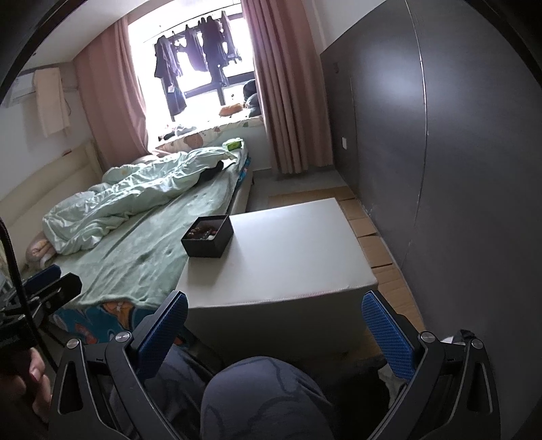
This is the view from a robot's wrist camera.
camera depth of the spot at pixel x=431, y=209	564 millimetres
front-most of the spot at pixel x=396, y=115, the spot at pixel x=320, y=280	the spot at pixel x=320, y=280
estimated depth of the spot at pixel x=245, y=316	398 millimetres
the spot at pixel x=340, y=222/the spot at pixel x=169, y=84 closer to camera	the spot at pixel x=340, y=222
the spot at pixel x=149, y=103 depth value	1722 millimetres
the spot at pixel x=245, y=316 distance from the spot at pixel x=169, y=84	2501 millimetres
